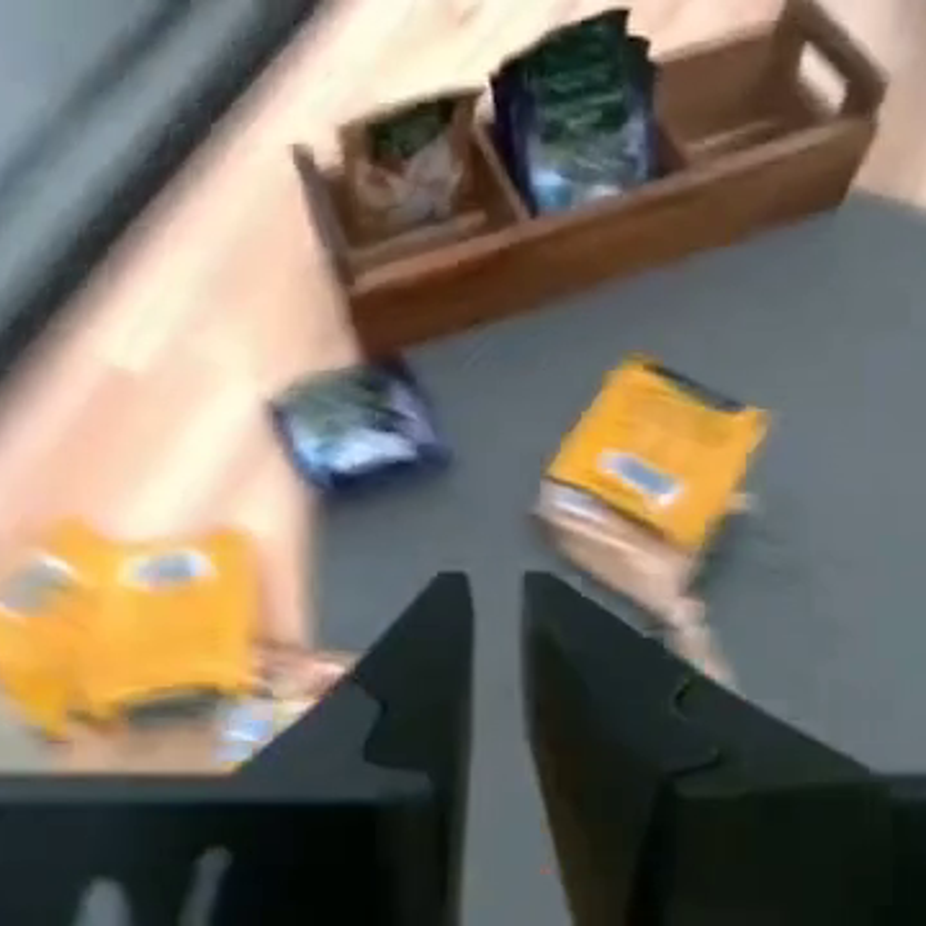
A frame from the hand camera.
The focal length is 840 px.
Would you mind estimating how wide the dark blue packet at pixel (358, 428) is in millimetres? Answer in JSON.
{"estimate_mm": 65}

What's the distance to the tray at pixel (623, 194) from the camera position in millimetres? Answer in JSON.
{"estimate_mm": 348}

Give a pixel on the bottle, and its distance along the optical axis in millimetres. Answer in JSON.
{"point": null, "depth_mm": null}

